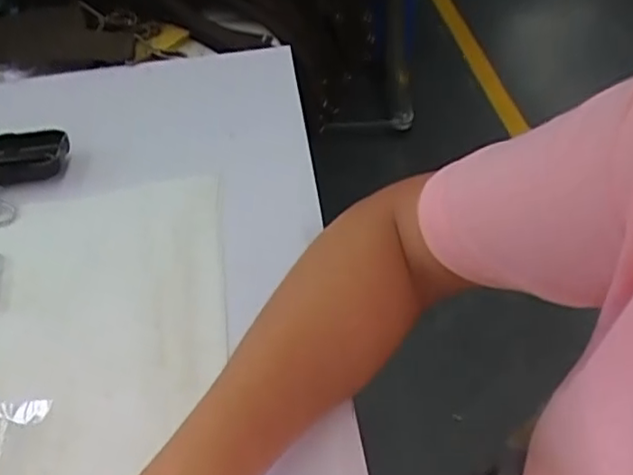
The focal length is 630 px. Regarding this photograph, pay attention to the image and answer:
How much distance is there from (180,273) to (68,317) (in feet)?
0.266

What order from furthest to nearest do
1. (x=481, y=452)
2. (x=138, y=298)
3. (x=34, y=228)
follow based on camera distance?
(x=481, y=452)
(x=34, y=228)
(x=138, y=298)

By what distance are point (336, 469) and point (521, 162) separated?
186 mm

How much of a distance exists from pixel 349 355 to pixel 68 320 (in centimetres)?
19.6

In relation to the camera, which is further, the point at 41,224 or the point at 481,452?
the point at 481,452

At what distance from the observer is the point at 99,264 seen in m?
0.444

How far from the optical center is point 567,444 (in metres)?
0.298

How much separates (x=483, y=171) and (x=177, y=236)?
0.763 ft

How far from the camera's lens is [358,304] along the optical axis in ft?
1.202

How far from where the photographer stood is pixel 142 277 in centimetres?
44.0

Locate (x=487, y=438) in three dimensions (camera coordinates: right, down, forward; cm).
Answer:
(31.7, 37.4, 118.7)

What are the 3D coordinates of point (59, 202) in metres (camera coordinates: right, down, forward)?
(-0.213, -0.029, 0.514)

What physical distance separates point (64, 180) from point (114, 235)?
110 millimetres

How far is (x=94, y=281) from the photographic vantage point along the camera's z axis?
434mm

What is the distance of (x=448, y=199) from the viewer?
35.3cm

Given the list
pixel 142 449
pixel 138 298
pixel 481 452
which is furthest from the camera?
pixel 481 452

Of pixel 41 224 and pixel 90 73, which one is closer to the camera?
pixel 41 224

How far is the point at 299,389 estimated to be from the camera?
1.082 feet

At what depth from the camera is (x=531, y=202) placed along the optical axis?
1.026 ft

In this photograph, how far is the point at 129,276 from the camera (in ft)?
1.438

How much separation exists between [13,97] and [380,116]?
47.55 inches

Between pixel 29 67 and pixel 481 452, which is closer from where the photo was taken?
pixel 29 67

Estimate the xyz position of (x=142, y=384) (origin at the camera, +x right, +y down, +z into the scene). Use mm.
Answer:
(-108, 91, 387)
